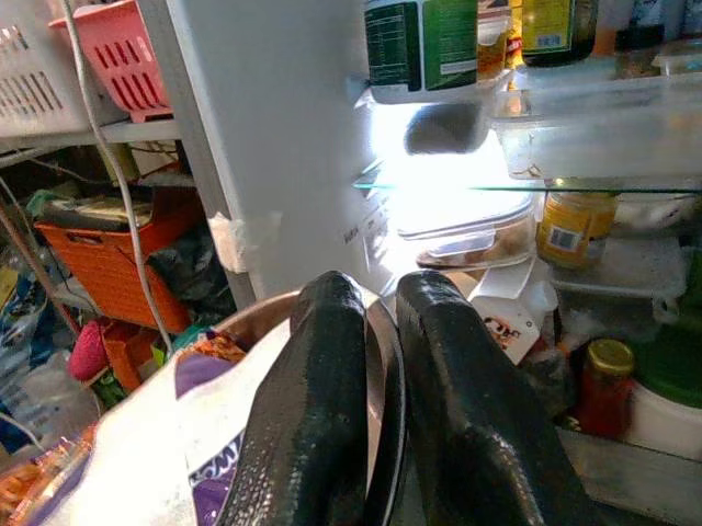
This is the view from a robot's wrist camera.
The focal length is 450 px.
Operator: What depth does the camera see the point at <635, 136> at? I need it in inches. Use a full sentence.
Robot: The camera is separated from the point at <635, 136> by 10.9 in.
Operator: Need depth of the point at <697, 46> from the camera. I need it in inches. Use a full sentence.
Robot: The z-distance from the camera to the point at <697, 46> is 15.0 in.
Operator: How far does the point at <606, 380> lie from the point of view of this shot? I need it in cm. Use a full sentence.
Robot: The camera sees the point at <606, 380> at a depth of 41.3 cm.
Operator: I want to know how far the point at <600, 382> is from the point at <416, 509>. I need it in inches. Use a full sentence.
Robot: The straight-line distance between the point at <600, 382> and the point at <416, 509> is 16.5 in.
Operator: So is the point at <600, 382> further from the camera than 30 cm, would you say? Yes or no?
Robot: yes
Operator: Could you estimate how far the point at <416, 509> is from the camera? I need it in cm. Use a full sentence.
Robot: From where the picture was taken, the point at <416, 509> is about 7.1 cm away.
